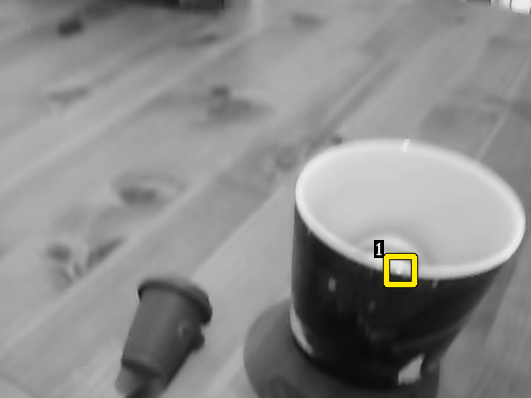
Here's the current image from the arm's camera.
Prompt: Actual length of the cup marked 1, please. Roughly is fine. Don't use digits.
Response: Ten centimetres.

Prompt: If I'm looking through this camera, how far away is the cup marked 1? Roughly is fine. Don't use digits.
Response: Eighteen centimetres.

